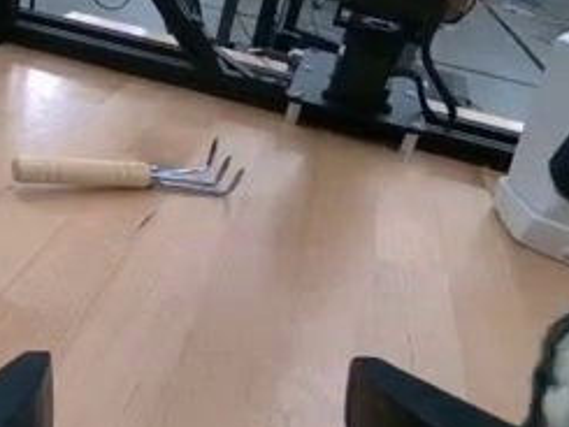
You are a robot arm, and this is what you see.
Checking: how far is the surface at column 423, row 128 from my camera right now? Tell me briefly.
I'd estimate 715mm.

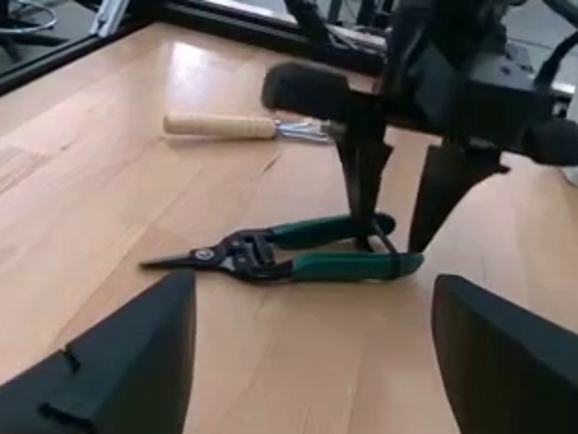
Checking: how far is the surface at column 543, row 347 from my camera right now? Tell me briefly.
I'd estimate 78mm.

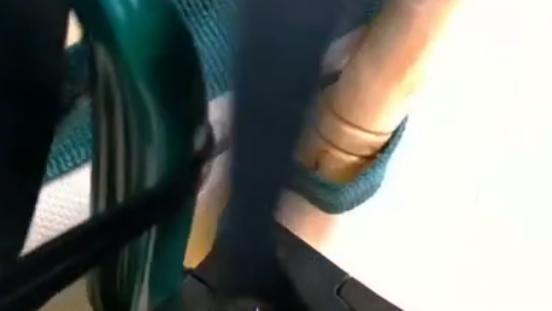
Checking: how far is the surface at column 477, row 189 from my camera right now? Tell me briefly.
I'd estimate 232mm.

